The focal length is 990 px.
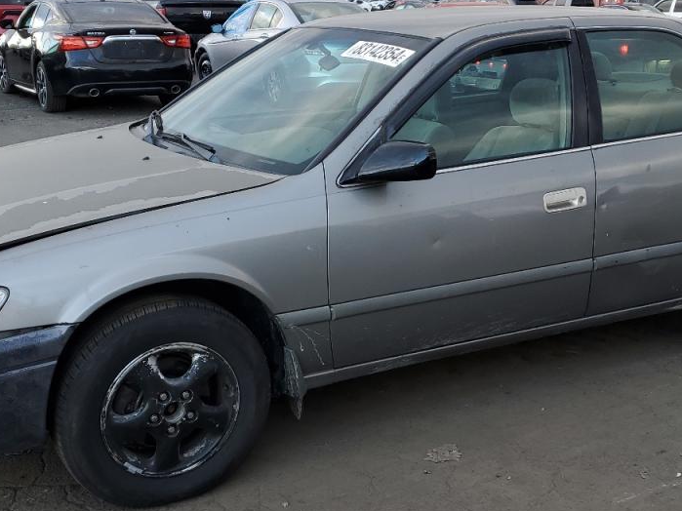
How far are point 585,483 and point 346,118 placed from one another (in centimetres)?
164

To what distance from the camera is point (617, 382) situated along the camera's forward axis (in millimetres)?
4537

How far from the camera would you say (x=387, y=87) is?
3828 mm

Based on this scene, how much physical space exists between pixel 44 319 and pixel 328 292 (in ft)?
3.30

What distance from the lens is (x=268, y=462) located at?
3801mm

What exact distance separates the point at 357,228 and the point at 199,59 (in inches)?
405

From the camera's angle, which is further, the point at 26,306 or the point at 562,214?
the point at 562,214

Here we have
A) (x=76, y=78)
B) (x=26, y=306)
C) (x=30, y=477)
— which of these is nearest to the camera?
(x=26, y=306)

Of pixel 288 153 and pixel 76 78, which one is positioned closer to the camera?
pixel 288 153

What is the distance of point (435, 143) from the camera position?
3.83 m

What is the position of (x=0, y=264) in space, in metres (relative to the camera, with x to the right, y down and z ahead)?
(-1.08, 0.03, 3.13)

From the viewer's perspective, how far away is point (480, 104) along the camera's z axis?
3.96m

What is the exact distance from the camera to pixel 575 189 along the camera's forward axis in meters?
4.02

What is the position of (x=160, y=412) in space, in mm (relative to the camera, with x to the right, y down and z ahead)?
(-614, 536, 3347)

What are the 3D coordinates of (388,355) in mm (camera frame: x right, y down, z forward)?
(185, 387, 3804)

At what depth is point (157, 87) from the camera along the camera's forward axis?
41.5 ft

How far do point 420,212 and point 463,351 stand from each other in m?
0.66

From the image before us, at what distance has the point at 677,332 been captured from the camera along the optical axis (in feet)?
17.0

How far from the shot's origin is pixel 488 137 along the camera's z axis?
12.9ft

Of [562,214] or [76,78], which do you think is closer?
[562,214]

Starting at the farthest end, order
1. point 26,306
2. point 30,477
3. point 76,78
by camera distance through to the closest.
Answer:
point 76,78, point 30,477, point 26,306

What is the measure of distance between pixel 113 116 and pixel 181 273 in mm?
10175

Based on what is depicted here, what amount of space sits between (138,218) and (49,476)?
1.09 metres
